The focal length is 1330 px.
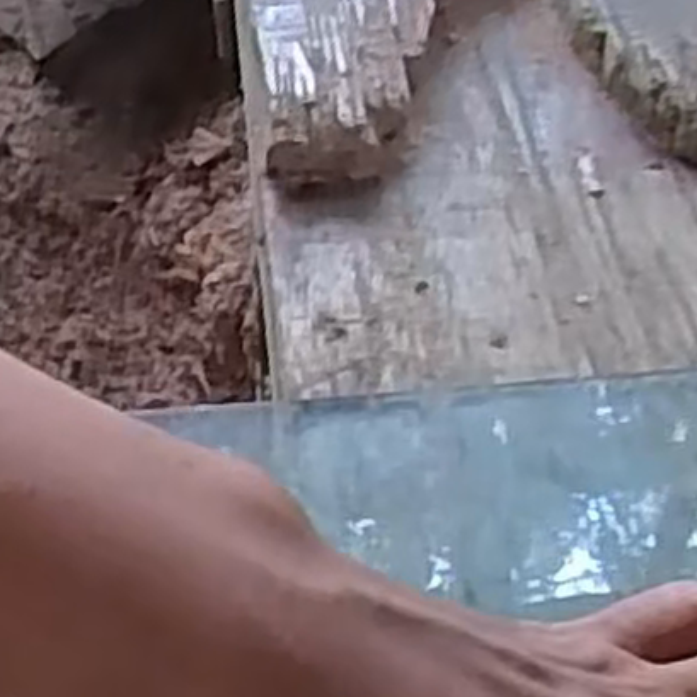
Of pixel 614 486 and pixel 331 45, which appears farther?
pixel 331 45

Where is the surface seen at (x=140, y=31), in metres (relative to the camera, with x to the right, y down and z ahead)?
(-0.190, -0.290, 1.207)

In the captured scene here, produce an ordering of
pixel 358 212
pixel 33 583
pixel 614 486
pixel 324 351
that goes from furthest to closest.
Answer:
pixel 358 212
pixel 324 351
pixel 614 486
pixel 33 583

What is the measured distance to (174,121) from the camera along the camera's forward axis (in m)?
1.166

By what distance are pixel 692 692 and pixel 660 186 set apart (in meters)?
0.213

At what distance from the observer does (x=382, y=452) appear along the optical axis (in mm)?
363

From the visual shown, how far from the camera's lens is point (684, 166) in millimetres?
447

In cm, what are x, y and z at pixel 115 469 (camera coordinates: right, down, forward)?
(-4.1, 2.1, 23.1)

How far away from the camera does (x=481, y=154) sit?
0.452m

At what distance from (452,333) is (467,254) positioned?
0.034 metres

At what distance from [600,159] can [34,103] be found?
0.896 m

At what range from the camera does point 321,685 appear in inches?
8.76

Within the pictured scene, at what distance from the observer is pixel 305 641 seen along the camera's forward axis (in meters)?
0.227

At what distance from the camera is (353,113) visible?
0.436 m

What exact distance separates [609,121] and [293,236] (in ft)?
0.391

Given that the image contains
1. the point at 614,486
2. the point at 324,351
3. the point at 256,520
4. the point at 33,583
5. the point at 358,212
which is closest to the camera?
the point at 33,583

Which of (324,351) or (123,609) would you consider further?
(324,351)

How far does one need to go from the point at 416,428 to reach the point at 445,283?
0.060m

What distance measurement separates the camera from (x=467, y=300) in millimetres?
405

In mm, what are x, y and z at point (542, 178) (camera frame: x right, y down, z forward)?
(64, -56, 446)

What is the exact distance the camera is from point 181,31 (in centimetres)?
117.8

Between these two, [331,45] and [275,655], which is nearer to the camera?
[275,655]

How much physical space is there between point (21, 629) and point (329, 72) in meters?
0.272
